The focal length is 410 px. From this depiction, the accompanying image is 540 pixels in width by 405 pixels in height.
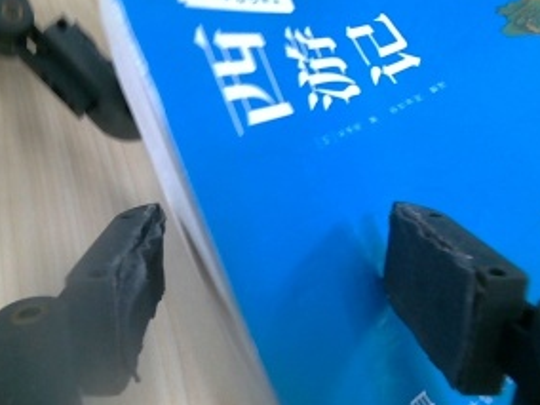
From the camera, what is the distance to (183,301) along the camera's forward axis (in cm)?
14.6

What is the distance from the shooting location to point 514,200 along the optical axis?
0.126m

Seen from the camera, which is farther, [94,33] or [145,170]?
[94,33]

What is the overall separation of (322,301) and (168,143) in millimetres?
55

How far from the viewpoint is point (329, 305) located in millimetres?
93

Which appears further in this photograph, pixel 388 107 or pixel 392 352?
pixel 388 107

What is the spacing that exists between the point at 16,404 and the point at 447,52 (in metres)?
0.159

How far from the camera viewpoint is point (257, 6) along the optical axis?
0.127 metres

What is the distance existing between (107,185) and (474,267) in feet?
0.471

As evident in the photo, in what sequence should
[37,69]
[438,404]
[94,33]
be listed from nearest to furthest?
[438,404] → [37,69] → [94,33]

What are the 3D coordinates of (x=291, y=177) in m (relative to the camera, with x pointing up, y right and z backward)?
(0.006, 0.005, -0.100)

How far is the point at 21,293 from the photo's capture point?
14.5 centimetres

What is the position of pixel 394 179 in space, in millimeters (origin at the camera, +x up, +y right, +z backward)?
(6, 34, -115)

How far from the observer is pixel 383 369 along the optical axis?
91 millimetres

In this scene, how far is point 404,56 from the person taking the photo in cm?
13.9

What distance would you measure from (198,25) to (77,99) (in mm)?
42

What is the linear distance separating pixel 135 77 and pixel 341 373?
9.0cm

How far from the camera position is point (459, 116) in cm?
13.7

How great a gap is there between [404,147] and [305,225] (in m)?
0.045

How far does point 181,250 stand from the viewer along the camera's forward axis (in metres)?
0.157

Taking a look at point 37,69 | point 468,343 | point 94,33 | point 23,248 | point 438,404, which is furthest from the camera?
point 94,33

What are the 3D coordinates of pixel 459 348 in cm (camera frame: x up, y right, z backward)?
(-2.5, 3.2, -7.2)

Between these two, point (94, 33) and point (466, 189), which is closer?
point (466, 189)
